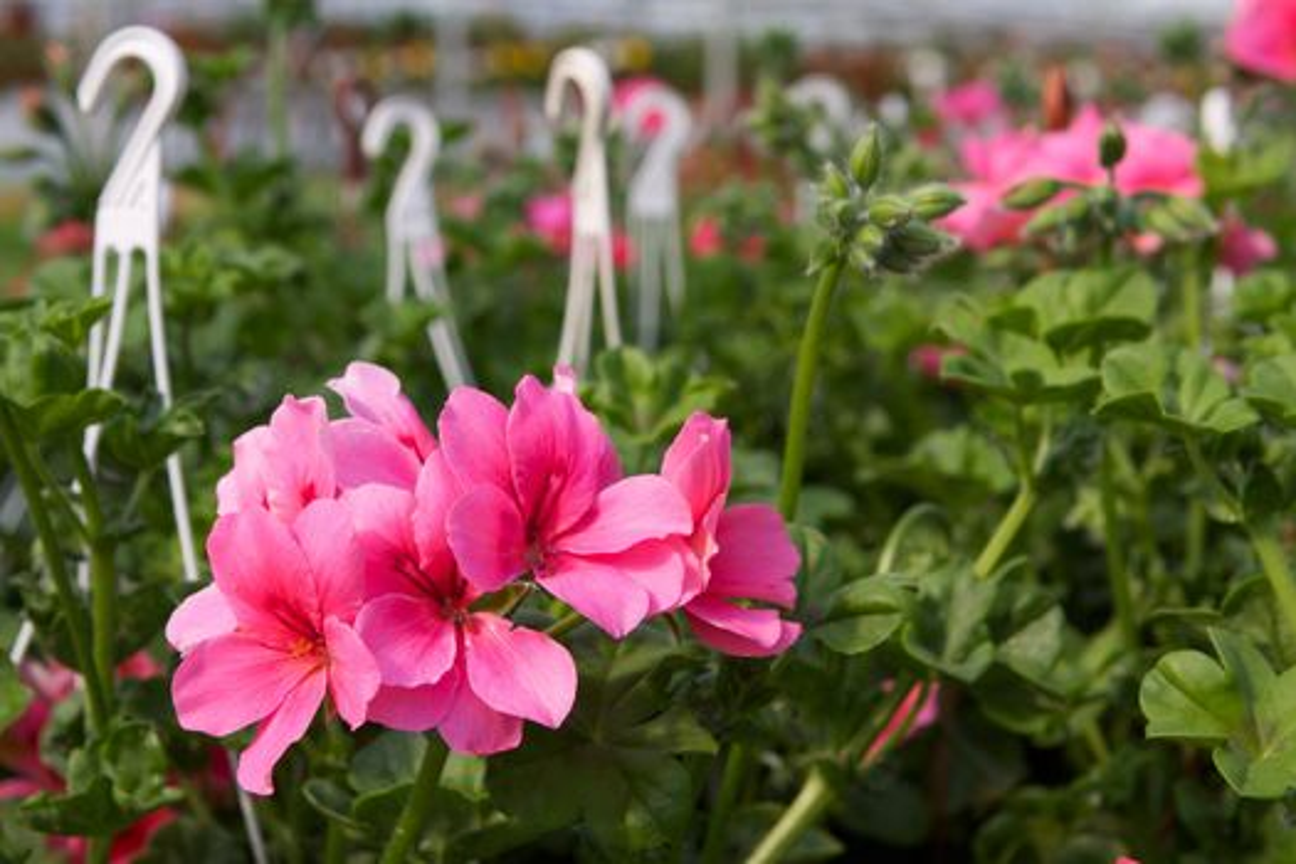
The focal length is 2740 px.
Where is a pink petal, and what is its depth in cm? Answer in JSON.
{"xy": [556, 457], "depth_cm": 51.3}
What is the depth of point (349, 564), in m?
0.494
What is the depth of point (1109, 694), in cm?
69.0
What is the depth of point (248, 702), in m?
0.506
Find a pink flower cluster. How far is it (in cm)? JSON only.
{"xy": [450, 566], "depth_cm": 50.5}
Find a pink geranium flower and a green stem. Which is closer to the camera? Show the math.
Pink geranium flower: at (445, 628), depth ~ 50.0 cm
Green stem: at (805, 388), depth ~ 59.1 cm
Comparison: 50.0 < 59.1
Answer: pink geranium flower
